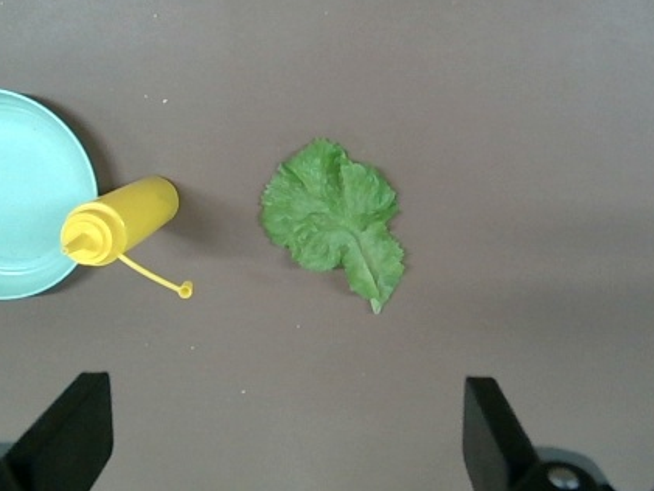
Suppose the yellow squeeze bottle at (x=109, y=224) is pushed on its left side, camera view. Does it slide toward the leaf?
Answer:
yes
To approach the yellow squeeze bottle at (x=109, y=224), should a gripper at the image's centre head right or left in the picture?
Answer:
left
